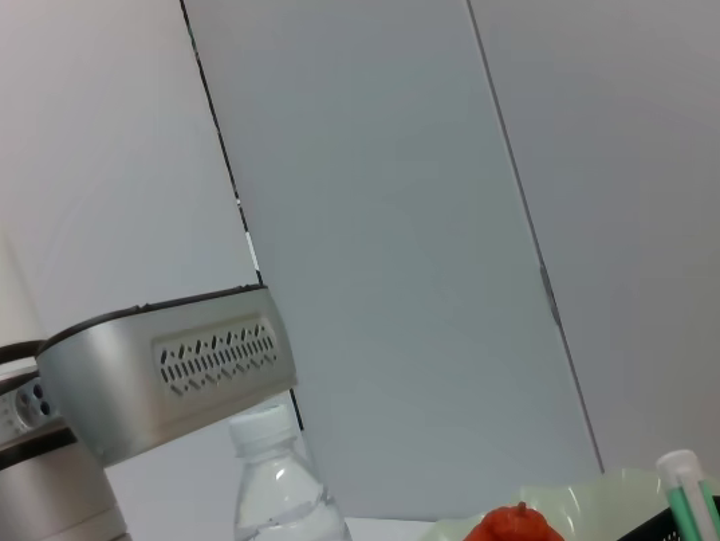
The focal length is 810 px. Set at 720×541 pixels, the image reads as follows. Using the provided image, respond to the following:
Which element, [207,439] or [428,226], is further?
[207,439]

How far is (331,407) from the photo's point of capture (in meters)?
0.91

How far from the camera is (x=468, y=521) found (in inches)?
22.61

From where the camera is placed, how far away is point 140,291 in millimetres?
883

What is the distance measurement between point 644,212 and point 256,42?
1.616 feet

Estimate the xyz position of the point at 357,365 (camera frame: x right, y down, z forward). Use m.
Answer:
(-0.003, 0.101, 0.857)

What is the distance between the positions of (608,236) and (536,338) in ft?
0.37

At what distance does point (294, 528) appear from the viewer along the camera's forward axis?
16.22 inches

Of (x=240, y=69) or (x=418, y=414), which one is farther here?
(x=240, y=69)

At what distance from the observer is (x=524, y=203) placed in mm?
644

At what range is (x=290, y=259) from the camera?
91.6cm

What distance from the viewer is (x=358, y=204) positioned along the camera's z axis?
2.645 ft

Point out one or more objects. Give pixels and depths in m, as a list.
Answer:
- bottle (286,529): 0.411 m

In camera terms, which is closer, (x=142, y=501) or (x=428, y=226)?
(x=428, y=226)

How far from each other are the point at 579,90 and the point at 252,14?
42.8 centimetres

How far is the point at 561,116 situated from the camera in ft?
1.98

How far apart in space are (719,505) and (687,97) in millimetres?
308

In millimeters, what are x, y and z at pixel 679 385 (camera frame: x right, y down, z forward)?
(226, 82, 569)
